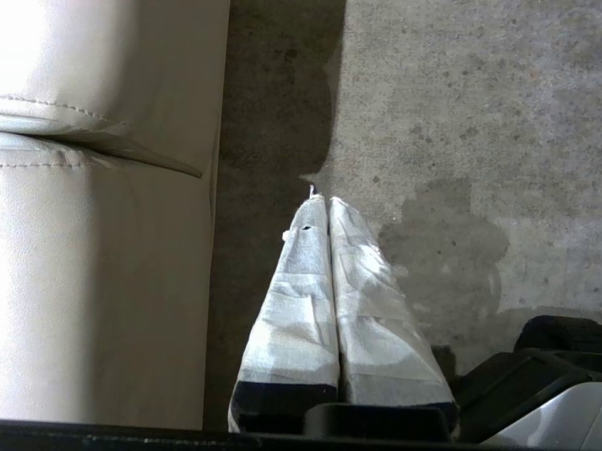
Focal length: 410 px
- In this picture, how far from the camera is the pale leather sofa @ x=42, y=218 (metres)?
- Roughly 0.153 metres
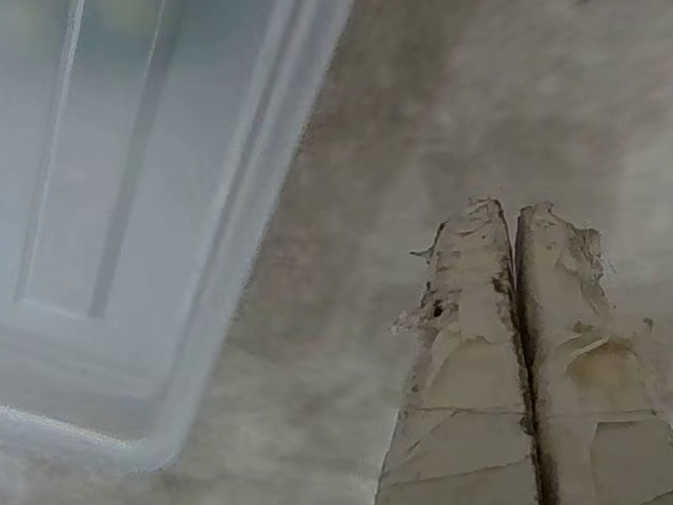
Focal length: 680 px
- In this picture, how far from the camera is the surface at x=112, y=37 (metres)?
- Roughly 0.218 metres
